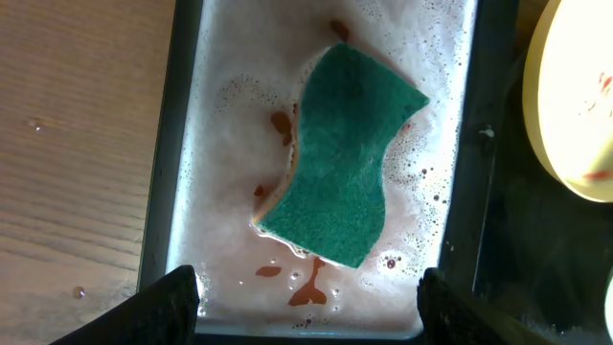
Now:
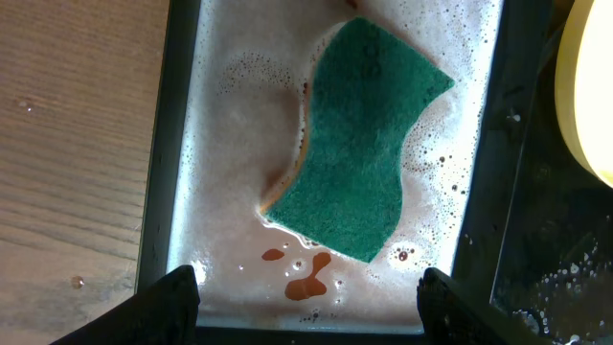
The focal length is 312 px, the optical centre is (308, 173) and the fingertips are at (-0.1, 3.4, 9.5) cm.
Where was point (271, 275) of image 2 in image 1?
[267, 284]
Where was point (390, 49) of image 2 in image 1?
[370, 71]
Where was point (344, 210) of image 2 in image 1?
[332, 219]
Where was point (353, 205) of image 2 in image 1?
[341, 214]
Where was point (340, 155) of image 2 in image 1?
[327, 168]
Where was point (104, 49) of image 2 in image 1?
[109, 73]
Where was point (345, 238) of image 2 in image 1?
[333, 245]
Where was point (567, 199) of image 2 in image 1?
[541, 208]
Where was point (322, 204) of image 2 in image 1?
[311, 214]
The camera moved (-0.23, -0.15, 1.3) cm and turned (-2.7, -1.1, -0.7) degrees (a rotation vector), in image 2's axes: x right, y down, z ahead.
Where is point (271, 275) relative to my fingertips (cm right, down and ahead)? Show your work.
Match in image 1: (267, 284)
Lens distortion: small
Without the rotation = (267, 284) rotated by (2.7, 1.1, 0.7) degrees = (272, 267)
Disparity in y = 267 − 275 = -8 px, too small to triangulate
Estimated depth ≈ 18.5 cm
Right of the camera = (x − centre x) × depth ÷ focal length = (271 − 308) × 18.5 ÷ 312 = -2.2 cm
Down from the camera = (y − centre y) × depth ÷ focal length = (275 − 173) × 18.5 ÷ 312 = 6.0 cm
From the fingertips = (right, down, depth) − fingertips = (-2.2, 6.0, 18.5) − (-0.1, 3.4, 9.5) = (-2.1, 2.6, 9.0) cm
If I closed now, would that point be between the fingertips? no
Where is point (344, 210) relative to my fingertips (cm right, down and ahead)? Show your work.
Match in image 1: (332, 219)
Lens distortion: small
Without the rotation = (332, 219) rotated by (2.7, 1.1, 0.7) degrees = (337, 204)
Disparity in x = 337 − 344 = -7 px, too small to triangulate
Estimated depth ≈ 16.5 cm
Right of the camera = (x − centre x) × depth ÷ focal length = (344 − 308) × 16.5 ÷ 312 = 1.9 cm
Down from the camera = (y − centre y) × depth ÷ focal length = (210 − 173) × 16.5 ÷ 312 = 2.0 cm
From the fingertips = (right, down, depth) − fingertips = (1.9, 2.0, 16.5) − (-0.1, 3.4, 9.5) = (2.0, -1.4, 7.0) cm
If I closed now, would that point be between the fingertips? no
